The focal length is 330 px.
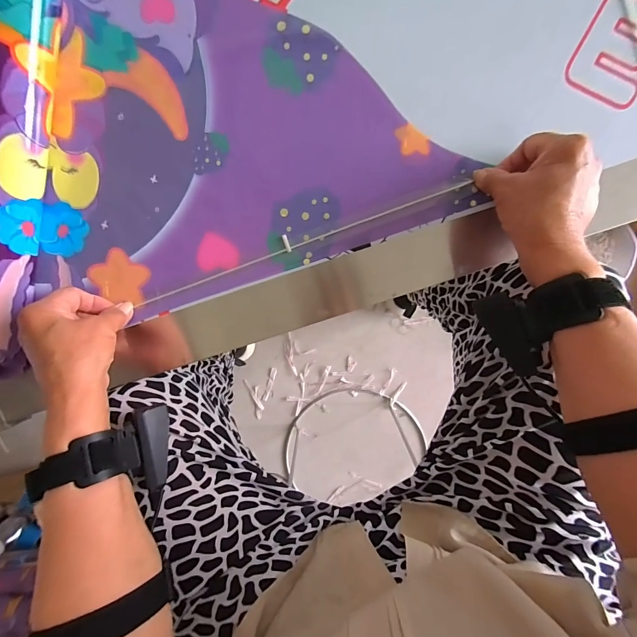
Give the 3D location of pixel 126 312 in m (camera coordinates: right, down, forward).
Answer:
(-0.193, -0.006, 0.327)

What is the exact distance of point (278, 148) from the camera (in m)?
0.318

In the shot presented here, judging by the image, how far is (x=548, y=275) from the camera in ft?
0.802

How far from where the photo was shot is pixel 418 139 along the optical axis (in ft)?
1.029

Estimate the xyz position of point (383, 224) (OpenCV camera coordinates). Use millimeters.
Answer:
(65, -93, 325)

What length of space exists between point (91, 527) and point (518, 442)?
0.349 m

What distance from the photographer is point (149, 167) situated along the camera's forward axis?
32.3 centimetres

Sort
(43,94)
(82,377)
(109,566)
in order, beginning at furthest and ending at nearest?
(43,94) → (82,377) → (109,566)

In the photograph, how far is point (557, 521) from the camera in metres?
0.278

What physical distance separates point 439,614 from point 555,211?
0.276 meters

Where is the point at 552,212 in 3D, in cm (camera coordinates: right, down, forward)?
(17.1, -7.8, 24.2)

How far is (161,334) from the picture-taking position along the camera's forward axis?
1.312 feet

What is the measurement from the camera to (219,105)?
31.3cm

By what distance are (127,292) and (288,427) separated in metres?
0.575

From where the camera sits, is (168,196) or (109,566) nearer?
(109,566)

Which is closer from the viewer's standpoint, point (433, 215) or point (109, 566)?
point (109, 566)

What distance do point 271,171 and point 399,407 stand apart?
653 millimetres

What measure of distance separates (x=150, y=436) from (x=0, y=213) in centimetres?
24.1

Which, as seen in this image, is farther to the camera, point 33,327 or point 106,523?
point 33,327

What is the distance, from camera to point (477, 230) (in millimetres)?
364

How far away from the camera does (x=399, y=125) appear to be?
0.314 meters

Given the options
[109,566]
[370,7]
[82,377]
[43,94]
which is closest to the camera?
[109,566]

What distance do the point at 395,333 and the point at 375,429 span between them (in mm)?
240
